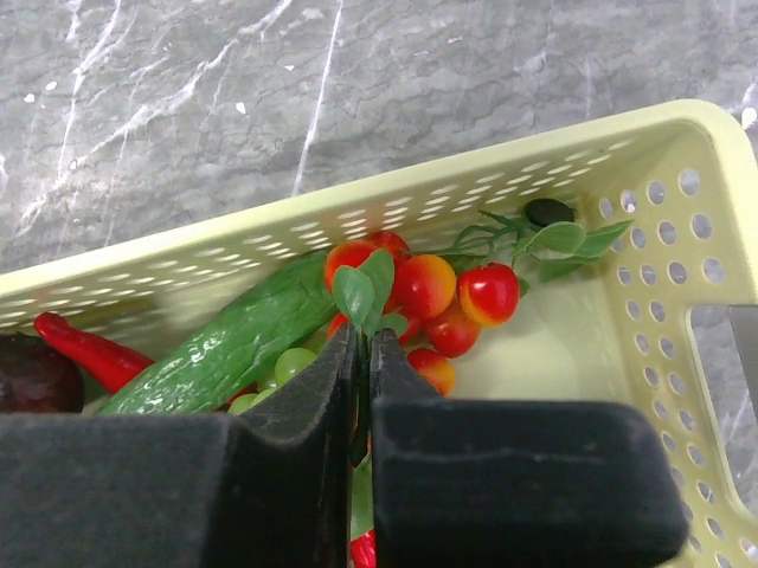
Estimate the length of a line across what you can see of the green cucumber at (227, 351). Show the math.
Actual span ≈ 2.9 cm
Opposite edges: (206, 324), (253, 384)
Span in pixels = √((253 - 206)² + (384 - 324)²) = 76 px
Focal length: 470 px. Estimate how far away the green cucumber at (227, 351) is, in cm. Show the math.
Depth = focal length × actual span / span in pixels = 470 × 2.9 / 76 = 17.9 cm
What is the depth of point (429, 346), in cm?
19.2
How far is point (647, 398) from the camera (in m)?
0.20
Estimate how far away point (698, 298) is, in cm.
15.8
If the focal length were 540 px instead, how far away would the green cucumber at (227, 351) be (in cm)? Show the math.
Depth = focal length × actual span / span in pixels = 540 × 2.9 / 76 = 20.6 cm
